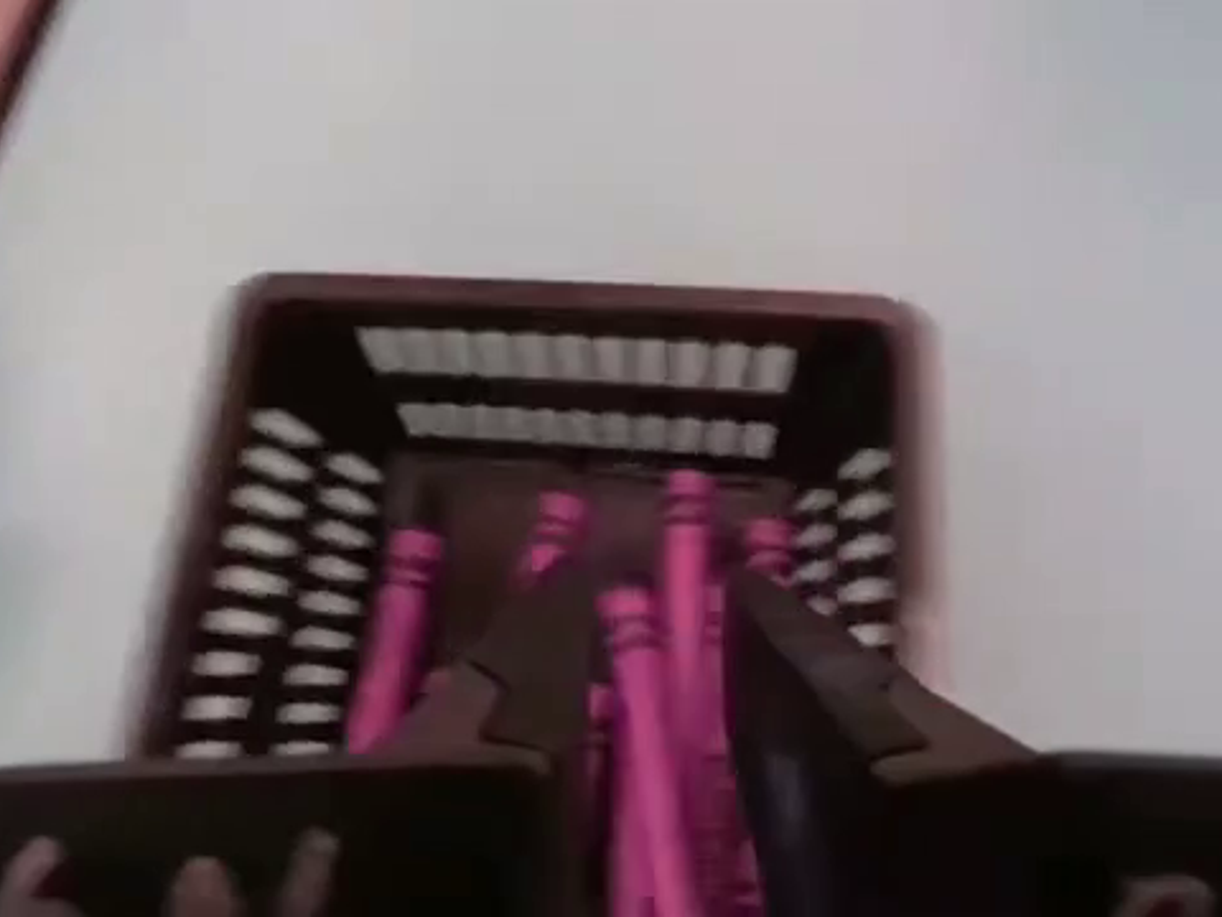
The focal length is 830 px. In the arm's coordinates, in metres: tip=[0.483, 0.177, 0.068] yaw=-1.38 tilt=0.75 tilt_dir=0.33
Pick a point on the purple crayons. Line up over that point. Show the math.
Purple crayons: pixel (637, 689)
Where the gripper would land: (675, 662)
Gap right in the picture ≈ -0.007 m
Gap up in the picture ≈ -0.005 m
Picture right, in the arm's axes = (cos(yaw), sin(yaw)) = (cos(-1.38), sin(-1.38)) = (0.190, -0.982)
Picture up, in the arm's axes = (-sin(yaw), cos(yaw)) = (0.982, 0.190)
Move = gap right × picture right + gap up × picture up = -0.007 × (0.190, -0.982) + (-0.005) × (0.982, 0.190) = (-0.006, 0.006) m
New position = tip + move = (0.483, 0.177) + (-0.006, 0.006) = (0.477, 0.183) m
Length of the move = √((-0.006)² + 0.006²) = 0.008 m
Lined up to begin with (within 0.02 m)? 0.008 < 0.02, so yes
